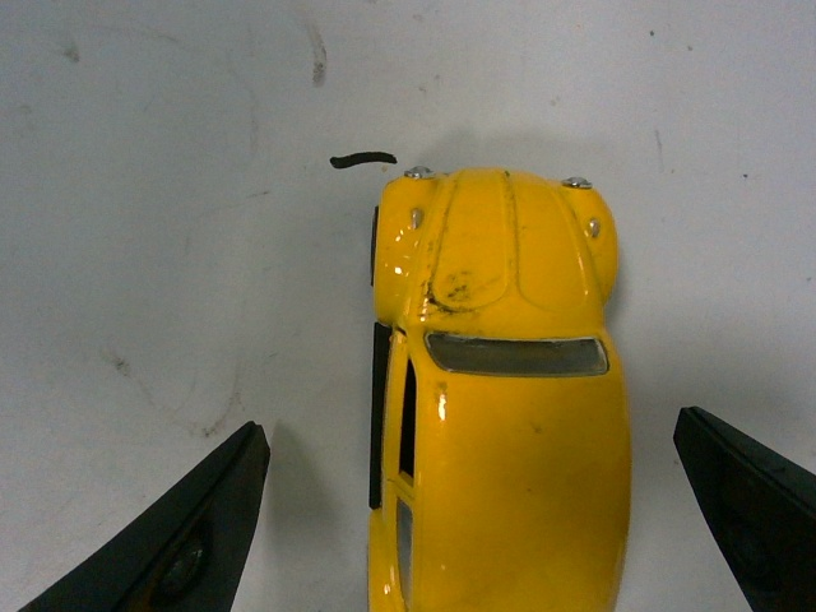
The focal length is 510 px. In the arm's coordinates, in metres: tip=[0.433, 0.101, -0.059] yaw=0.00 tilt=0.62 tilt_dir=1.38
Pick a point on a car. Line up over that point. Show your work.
Car: at (502, 408)
Going straight down, the gripper lands at: (448, 426)
Gap right in the picture ≈ 0.004 m
Gap up in the picture ≈ 0.005 m
Picture right, in the arm's axes = (cos(yaw), sin(yaw)) = (cos(0.00), sin(0.00)) = (1.000, 0.000)
Picture up, in the arm's axes = (-sin(yaw), cos(yaw)) = (0.000, 1.000)
Move = gap right × picture right + gap up × picture up = 0.004 × (1.000, 0.000) + 0.005 × (0.000, 1.000) = (0.004, 0.005) m
New position = tip + move = (0.433, 0.101) + (0.004, 0.005) = (0.437, 0.106) m
Length of the move = √(0.004² + 0.005²) = 0.006 m
Lined up to begin with (within 0.02 m)? 0.006 < 0.02, so yes
